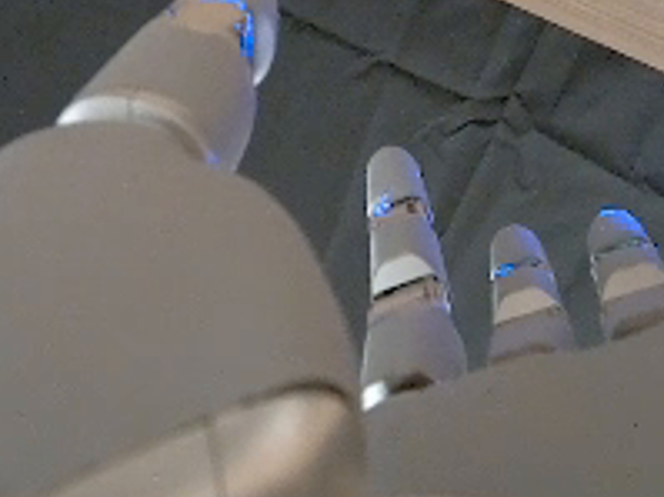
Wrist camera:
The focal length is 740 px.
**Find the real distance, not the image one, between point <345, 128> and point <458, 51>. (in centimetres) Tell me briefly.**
Straight-line distance, point <345, 128> to point <458, 51>: 12.1cm.

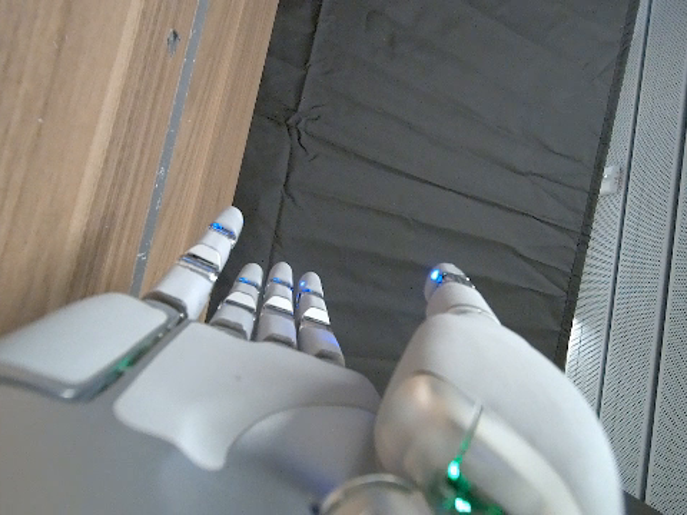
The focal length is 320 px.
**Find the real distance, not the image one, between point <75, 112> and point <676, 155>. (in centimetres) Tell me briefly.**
Straight-line distance, point <75, 112> to point <676, 155>: 185.0cm.

